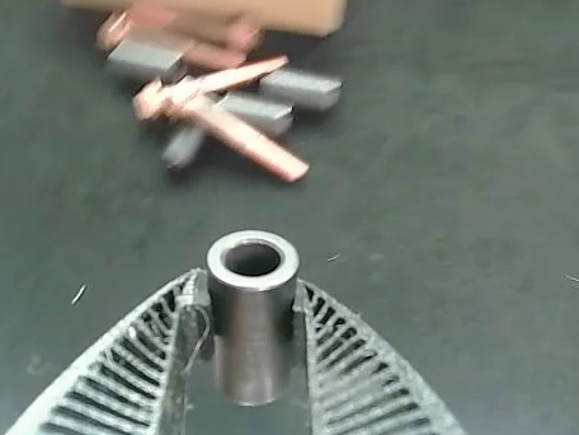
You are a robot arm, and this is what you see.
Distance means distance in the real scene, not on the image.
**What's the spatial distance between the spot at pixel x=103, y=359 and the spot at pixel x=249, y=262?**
0.042 meters

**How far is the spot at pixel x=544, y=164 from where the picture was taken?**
0.280 meters

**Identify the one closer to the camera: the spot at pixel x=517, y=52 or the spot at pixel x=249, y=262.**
the spot at pixel x=249, y=262

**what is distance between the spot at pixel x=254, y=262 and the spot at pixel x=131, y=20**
0.222 meters

